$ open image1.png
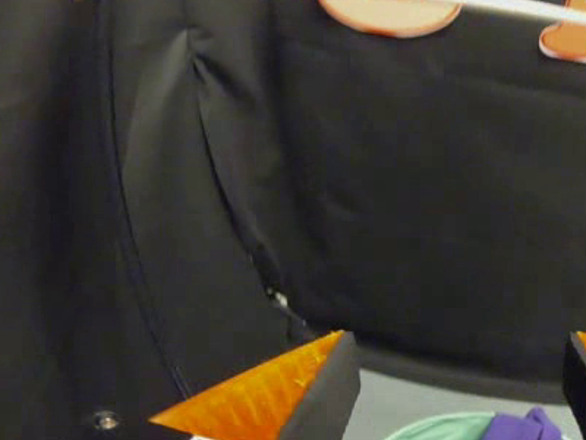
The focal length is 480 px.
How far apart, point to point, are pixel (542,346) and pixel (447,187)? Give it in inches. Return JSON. {"answer_in": 23.6}
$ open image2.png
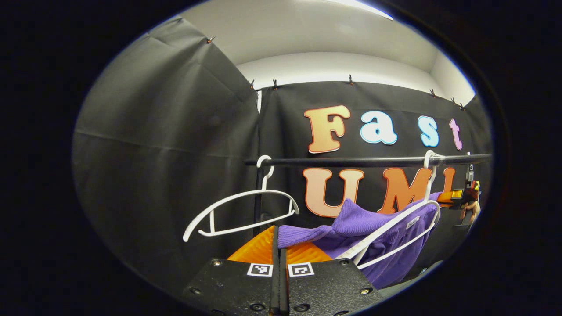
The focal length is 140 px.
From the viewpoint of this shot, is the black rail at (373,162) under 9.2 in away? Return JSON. {"answer": true}
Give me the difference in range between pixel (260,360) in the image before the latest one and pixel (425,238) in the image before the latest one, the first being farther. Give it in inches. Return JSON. {"answer_in": 11.6}
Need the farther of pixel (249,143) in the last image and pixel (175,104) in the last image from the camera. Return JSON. {"answer": "pixel (249,143) in the last image"}
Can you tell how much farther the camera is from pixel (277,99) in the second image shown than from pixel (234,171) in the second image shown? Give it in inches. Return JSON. {"answer_in": 11.7}
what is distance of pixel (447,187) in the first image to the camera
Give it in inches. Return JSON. {"answer_in": 35.2}
